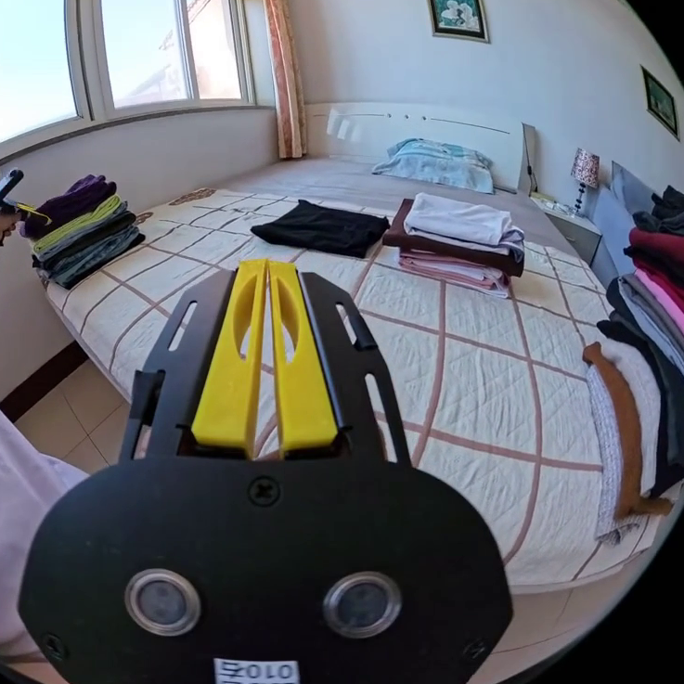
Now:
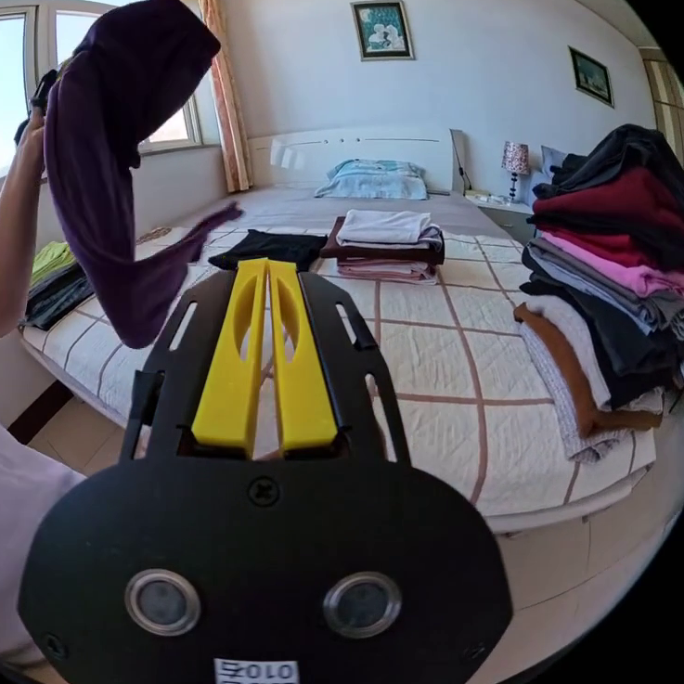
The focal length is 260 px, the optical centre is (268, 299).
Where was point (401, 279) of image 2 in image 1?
[470, 285]
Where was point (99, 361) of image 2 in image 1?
[116, 332]
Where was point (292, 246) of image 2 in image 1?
[348, 225]
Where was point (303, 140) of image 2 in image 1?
[365, 111]
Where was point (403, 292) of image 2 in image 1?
[471, 302]
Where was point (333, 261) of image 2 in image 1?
[395, 250]
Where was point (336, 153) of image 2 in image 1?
[399, 129]
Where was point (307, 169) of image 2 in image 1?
[366, 142]
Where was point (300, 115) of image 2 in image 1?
[363, 84]
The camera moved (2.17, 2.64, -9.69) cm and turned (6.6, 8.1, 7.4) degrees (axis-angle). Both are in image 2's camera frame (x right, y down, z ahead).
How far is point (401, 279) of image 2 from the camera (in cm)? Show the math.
In image 1: (470, 285)
Lens distortion: too large to triangulate
Depth by eye ≈ 64.6 cm
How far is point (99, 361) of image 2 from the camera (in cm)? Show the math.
In image 1: (116, 332)
Lens distortion: too large to triangulate
Depth by eye ≈ 53.7 cm
